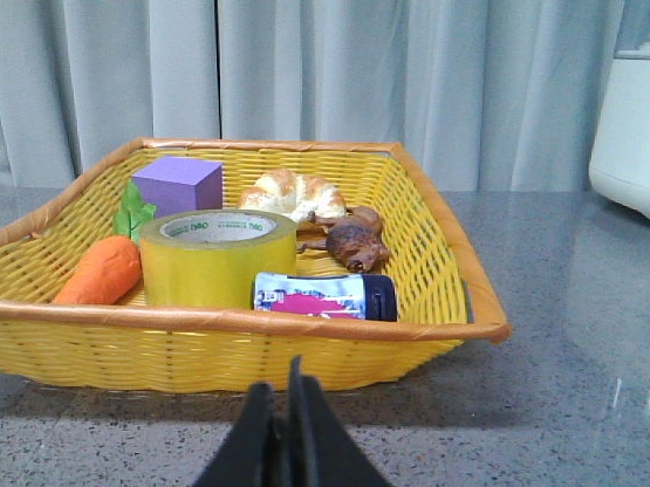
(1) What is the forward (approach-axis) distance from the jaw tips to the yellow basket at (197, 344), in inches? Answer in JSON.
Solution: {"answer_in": 5.5}
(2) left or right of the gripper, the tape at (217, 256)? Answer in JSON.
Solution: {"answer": "left"}
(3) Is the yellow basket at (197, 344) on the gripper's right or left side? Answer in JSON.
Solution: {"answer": "left"}
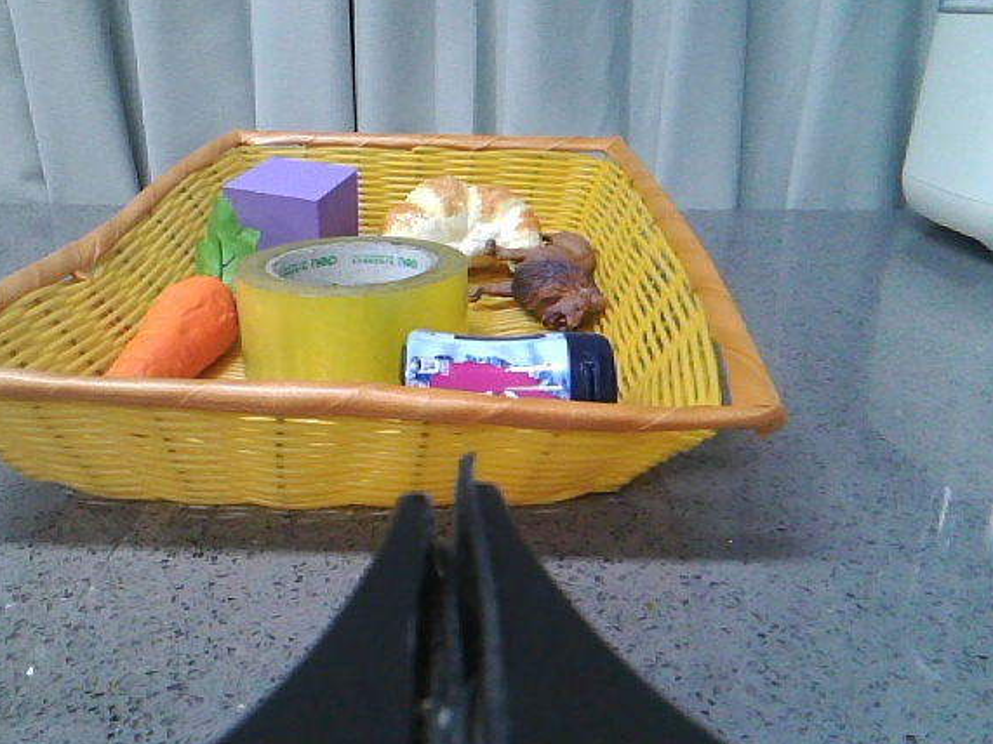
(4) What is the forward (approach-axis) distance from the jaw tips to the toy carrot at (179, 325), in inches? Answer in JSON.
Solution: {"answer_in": 10.4}
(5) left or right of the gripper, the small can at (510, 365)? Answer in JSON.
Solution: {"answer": "right"}
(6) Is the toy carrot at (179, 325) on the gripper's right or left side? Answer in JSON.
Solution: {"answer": "left"}
